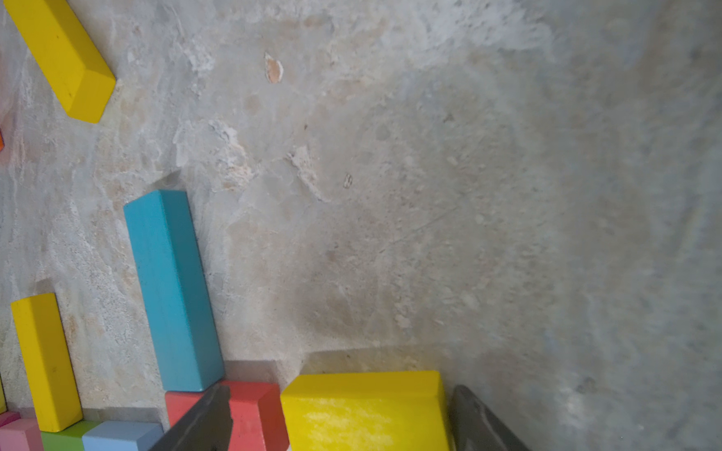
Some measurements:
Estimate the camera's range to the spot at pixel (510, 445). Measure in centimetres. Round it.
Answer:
7 cm
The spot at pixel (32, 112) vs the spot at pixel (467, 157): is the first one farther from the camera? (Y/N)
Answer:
Y
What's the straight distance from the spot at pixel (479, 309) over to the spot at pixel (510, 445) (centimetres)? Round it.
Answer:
3 cm
